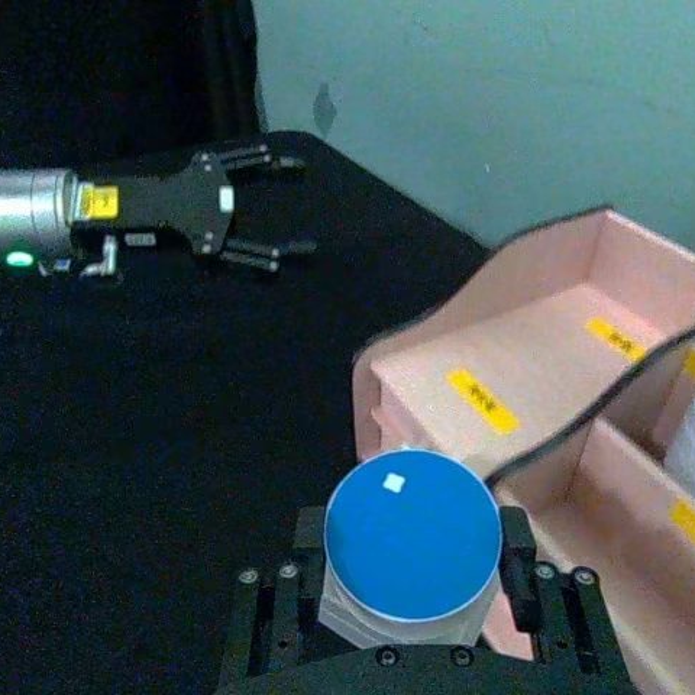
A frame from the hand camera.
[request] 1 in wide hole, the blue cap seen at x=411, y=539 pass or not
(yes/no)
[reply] No.
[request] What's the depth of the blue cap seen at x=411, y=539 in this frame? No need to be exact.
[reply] 6 in.
